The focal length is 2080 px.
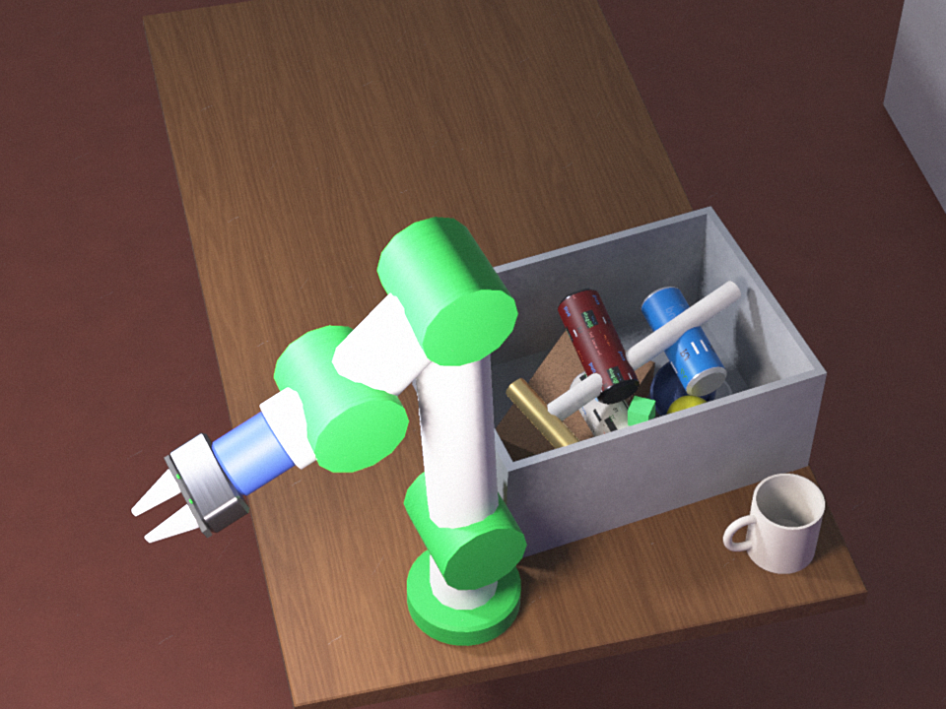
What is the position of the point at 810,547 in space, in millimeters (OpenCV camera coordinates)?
(390, 224, 2402)

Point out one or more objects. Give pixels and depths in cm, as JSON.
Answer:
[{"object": "hammer", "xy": [593, 383], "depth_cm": 241.4}, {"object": "cube", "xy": [641, 411], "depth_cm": 241.3}]

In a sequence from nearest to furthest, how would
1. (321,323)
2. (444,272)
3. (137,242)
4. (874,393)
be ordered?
(444,272)
(321,323)
(874,393)
(137,242)

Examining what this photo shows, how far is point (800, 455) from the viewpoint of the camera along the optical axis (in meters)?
2.51

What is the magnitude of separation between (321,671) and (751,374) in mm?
668

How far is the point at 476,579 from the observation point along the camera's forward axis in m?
2.27

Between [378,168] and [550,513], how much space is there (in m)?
0.69

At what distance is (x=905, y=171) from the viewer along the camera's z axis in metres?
3.96

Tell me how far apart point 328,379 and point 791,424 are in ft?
2.25

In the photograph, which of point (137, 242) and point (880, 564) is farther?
point (137, 242)

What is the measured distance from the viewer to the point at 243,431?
2028 millimetres

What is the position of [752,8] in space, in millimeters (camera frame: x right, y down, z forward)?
(577, -715, 4292)

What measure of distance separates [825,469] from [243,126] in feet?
3.85

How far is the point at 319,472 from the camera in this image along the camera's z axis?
99.03 inches

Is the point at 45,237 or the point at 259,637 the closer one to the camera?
the point at 259,637

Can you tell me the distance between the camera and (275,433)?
2012 mm

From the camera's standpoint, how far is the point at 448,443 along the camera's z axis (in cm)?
211.7

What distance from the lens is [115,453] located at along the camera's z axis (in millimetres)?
3472
